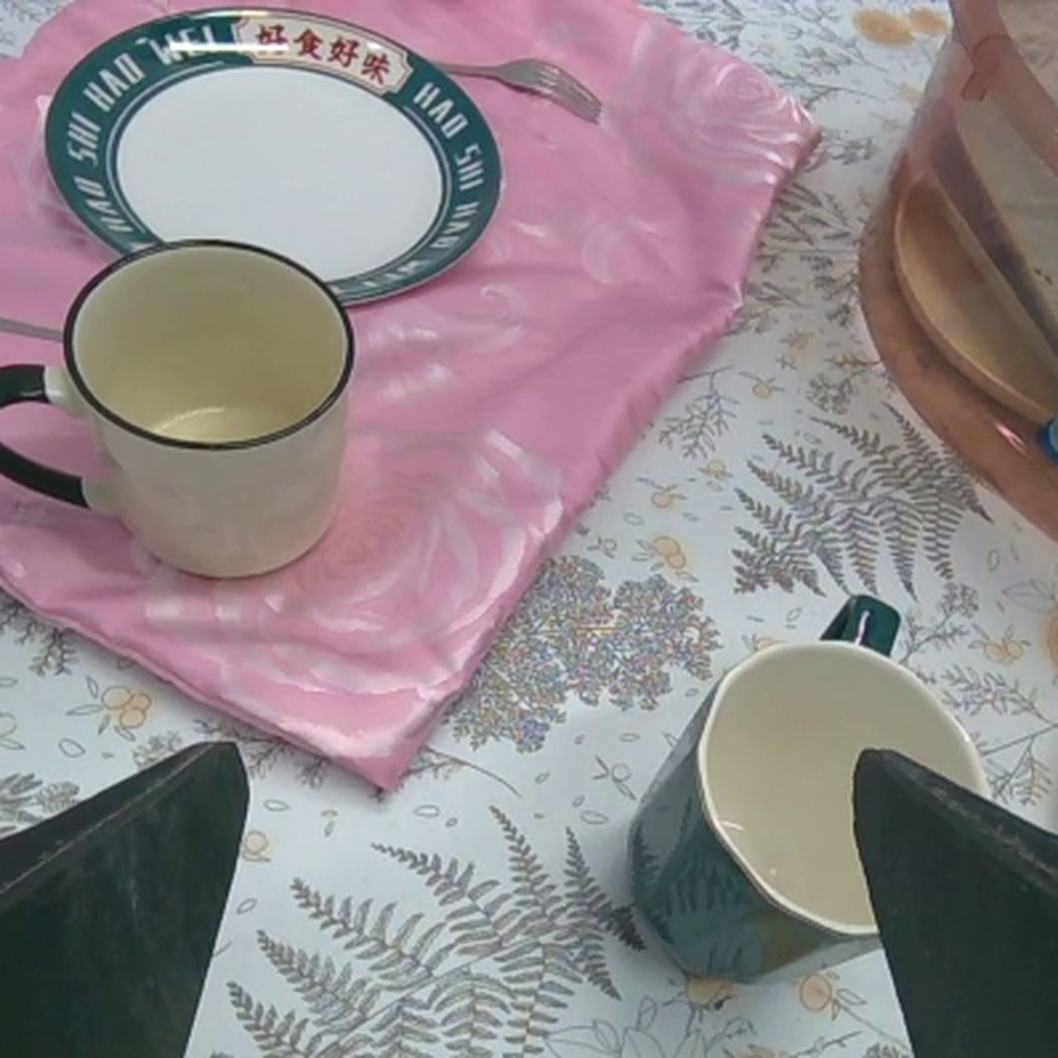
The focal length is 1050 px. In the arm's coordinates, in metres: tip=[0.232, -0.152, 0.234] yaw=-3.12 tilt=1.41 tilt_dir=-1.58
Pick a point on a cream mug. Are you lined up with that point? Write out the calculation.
Cream mug: pixel (208, 346)
Where the gripper would land, going straight down: (399, 1038)
Error right in the picture ≈ -0.093 m
Error up in the picture ≈ 0.222 m
Picture right, in the arm's axes = (cos(yaw), sin(yaw)) = (cos(-3.12), sin(-3.12)) = (-1.000, -0.022)
Picture up, in the arm's axes = (-sin(yaw), cos(yaw)) = (0.022, -1.000)
Move = error right × picture right + error up × picture up = -0.093 × (-1.000, -0.022) + 0.222 × (0.022, -1.000) = (0.098, -0.220) m
Target = tip + move = (0.232, -0.152) + (0.098, -0.220) = (0.330, -0.372) m
Length of the move = √(0.098² + (-0.220)²) = 0.241 m
Lined up (within 0.02 m)? 0.241 ≥ 0.02, so no
